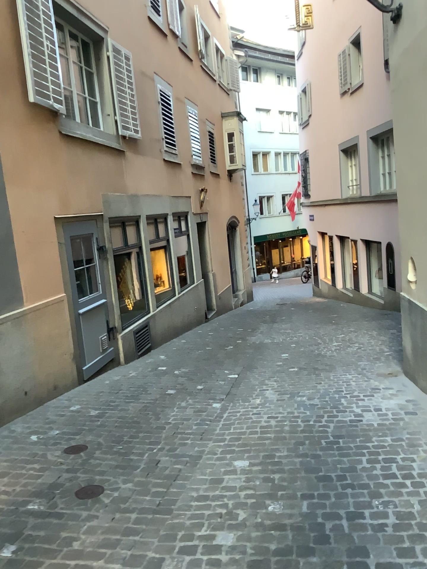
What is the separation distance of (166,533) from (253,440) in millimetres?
1285

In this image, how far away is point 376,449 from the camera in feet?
10.5

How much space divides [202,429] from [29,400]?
1824 millimetres

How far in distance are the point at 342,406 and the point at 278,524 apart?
6.25 feet

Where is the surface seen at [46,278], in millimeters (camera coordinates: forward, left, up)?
(4918, 1727, 4)

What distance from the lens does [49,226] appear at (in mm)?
4934

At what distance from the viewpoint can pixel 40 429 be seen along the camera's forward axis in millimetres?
4121

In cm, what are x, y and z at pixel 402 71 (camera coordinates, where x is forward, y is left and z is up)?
(412, -166, 181)

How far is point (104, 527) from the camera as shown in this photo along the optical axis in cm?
255

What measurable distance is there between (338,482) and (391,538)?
1.90 feet

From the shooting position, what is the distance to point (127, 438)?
3.85m

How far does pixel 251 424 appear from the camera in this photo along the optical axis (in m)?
3.96

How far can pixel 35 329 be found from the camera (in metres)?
4.75

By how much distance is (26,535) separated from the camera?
2.51 m

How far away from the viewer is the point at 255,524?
2.44 m

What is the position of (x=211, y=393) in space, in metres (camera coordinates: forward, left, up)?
(4.97, 0.01, -1.21)

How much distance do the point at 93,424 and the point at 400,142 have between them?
151 inches
